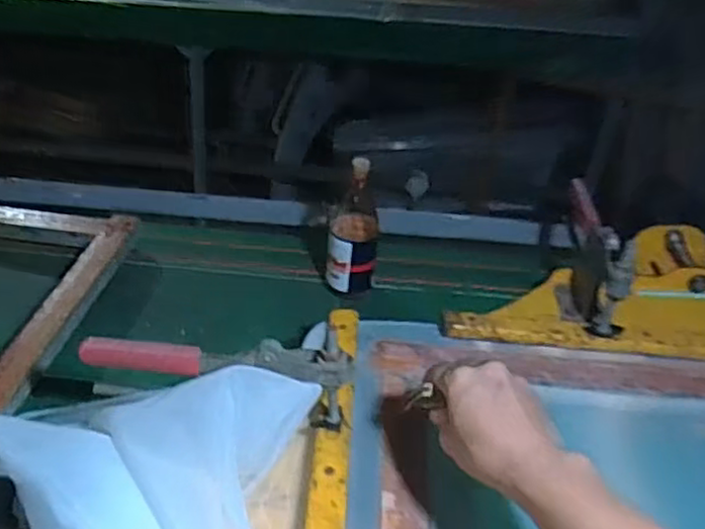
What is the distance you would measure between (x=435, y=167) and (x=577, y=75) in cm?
52.2

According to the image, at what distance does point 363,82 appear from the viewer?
7.742 feet

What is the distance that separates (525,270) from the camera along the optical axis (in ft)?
3.331

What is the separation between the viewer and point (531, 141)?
7.282ft

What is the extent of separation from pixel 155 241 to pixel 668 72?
1608 mm

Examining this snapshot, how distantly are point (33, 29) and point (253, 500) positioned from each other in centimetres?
212.2

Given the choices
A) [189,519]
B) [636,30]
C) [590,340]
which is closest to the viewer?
[189,519]

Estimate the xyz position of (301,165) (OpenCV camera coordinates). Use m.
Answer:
(-0.178, -0.347, 2.451)

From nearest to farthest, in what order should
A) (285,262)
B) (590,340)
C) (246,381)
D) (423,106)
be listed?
(246,381) < (590,340) < (285,262) < (423,106)

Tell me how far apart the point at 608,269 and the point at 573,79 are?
1.553 metres

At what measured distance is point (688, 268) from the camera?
0.866 m

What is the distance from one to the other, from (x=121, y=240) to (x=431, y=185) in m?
1.592

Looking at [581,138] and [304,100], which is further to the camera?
[304,100]

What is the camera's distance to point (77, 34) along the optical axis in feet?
7.400

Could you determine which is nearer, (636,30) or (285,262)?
(285,262)

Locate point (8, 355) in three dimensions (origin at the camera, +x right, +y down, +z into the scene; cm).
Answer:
(-36.1, 9.6, 71.4)

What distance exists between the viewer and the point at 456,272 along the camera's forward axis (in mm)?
984

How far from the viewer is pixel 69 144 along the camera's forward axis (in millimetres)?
2405

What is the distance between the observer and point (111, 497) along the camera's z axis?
0.479 meters

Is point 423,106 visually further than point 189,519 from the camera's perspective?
Yes

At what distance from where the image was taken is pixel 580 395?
70.1cm

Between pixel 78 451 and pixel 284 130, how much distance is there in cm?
200.8

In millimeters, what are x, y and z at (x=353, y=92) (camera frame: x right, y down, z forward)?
(2, -581, 2381)
